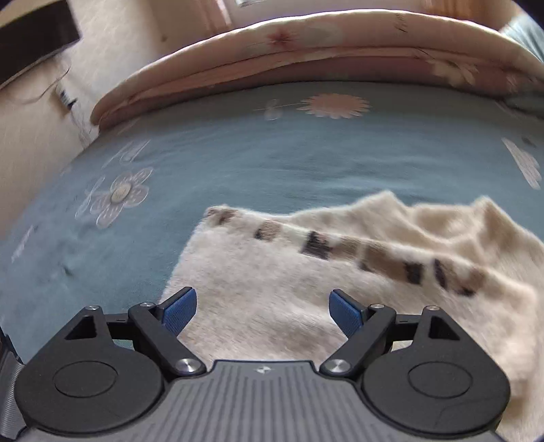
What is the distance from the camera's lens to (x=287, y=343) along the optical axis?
18.5 centimetres

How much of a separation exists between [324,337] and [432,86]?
26.73 inches

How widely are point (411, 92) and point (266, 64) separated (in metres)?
0.40

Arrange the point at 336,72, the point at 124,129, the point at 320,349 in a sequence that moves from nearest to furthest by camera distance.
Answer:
the point at 320,349, the point at 336,72, the point at 124,129

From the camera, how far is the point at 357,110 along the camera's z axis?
17.02 inches

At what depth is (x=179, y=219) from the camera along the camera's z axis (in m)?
0.34

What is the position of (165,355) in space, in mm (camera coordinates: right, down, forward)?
(-27, 34, 61)

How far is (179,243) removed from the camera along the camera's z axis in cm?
30.4

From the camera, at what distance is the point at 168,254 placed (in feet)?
0.97

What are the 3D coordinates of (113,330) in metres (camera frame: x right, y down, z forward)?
(-0.057, 0.037, 0.080)

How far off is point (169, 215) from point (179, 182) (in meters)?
0.08

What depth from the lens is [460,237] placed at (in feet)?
0.60

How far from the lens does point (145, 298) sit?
26.1cm

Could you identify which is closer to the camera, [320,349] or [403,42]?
[320,349]

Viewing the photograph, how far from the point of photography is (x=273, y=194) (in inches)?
12.58

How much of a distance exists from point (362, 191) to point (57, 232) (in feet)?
2.02

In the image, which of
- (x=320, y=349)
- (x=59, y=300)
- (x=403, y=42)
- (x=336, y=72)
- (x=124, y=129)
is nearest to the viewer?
(x=320, y=349)

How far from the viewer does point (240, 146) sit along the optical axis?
0.43 meters

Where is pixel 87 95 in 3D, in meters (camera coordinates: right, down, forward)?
(-1.245, -0.979, 1.276)

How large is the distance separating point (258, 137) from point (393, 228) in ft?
1.01

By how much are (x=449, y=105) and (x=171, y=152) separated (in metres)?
0.62

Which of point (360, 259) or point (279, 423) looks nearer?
point (279, 423)
